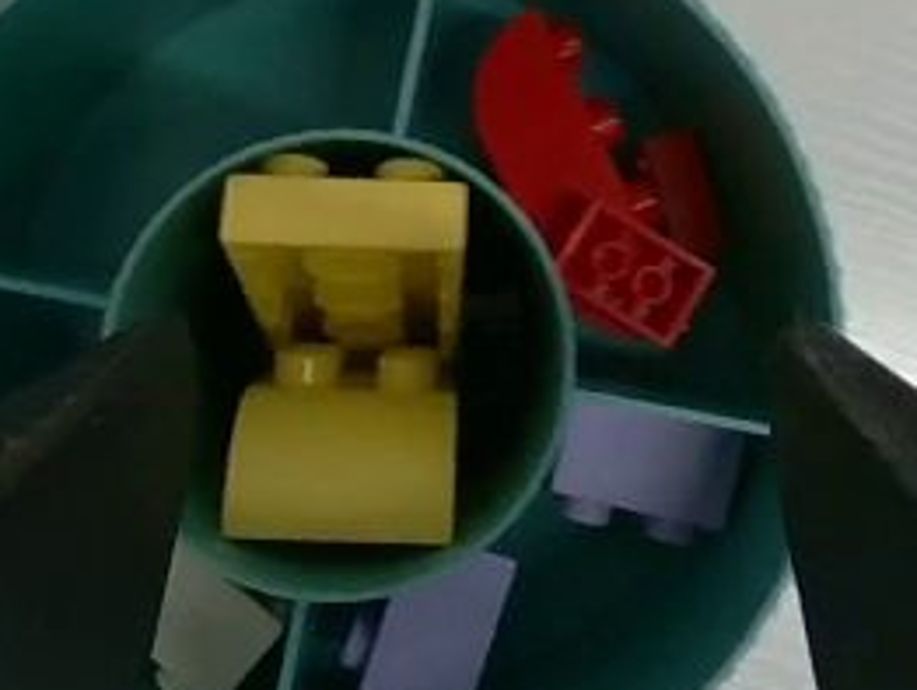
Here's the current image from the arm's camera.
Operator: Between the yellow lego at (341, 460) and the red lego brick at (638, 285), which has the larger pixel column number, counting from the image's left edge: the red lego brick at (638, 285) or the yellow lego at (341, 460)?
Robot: the red lego brick
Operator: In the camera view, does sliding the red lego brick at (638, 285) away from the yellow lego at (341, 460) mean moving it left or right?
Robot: right
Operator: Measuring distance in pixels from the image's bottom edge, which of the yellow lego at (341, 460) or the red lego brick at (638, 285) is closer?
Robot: the yellow lego
